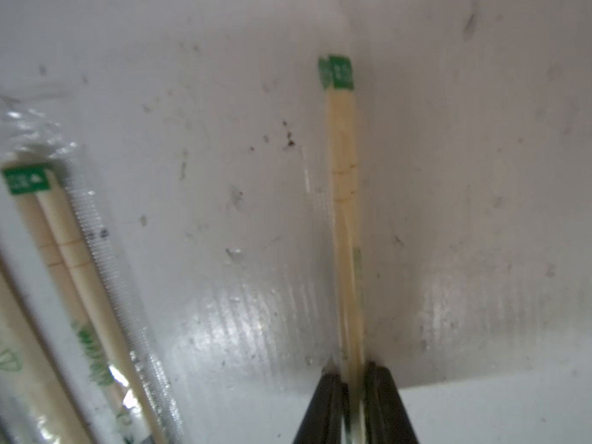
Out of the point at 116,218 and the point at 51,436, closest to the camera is the point at 116,218.
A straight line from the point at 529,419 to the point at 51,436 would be 6.4 inches long.
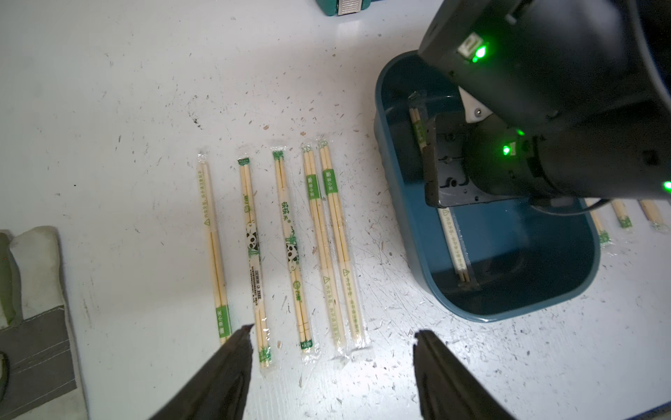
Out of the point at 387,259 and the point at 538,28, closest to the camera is the point at 538,28.
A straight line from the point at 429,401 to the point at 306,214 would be 7.9 inches long.
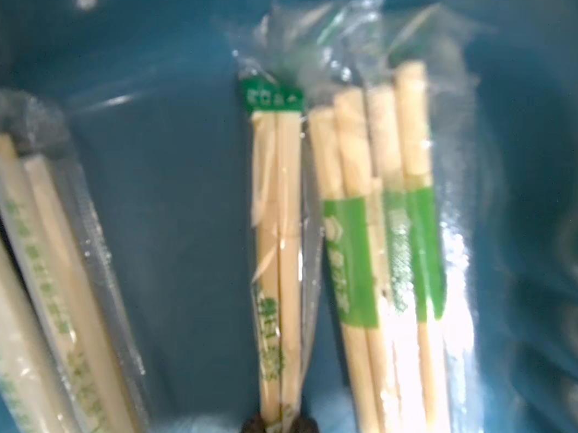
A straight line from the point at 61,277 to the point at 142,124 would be 1.4 inches long.
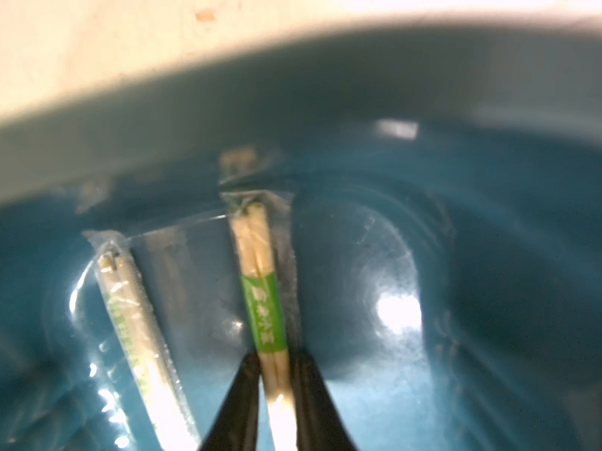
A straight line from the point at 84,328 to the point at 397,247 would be 4.4 inches long.
